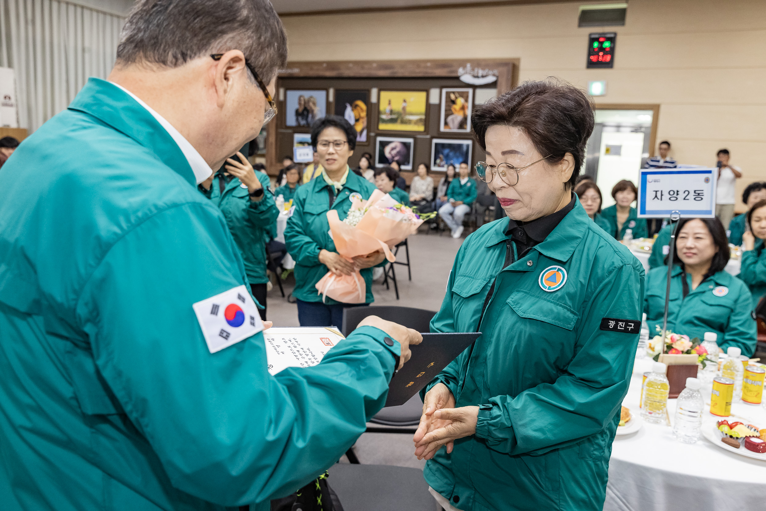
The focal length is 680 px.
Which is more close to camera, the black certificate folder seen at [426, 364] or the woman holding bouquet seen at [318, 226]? The black certificate folder sits closer.
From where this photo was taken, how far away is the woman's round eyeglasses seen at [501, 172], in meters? The woman's round eyeglasses seen at [501, 172] sits about 1.555 m away.
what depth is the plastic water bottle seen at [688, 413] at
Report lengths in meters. I'd estimate 1.832 m.
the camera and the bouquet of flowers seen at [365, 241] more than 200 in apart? No
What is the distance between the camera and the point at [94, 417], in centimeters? 104.6 cm from the camera.
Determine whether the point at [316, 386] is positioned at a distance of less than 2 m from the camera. Yes
